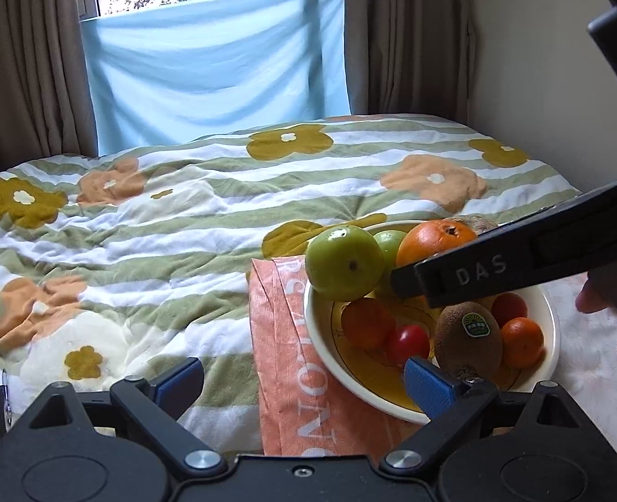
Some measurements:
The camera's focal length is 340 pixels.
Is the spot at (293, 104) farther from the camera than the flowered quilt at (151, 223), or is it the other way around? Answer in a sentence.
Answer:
That would be the spot at (293, 104).
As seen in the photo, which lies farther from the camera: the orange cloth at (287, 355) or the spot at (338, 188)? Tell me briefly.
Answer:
Probably the spot at (338, 188).
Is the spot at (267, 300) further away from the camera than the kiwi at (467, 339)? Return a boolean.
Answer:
true
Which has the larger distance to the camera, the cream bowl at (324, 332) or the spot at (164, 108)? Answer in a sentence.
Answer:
The more distant is the spot at (164, 108).
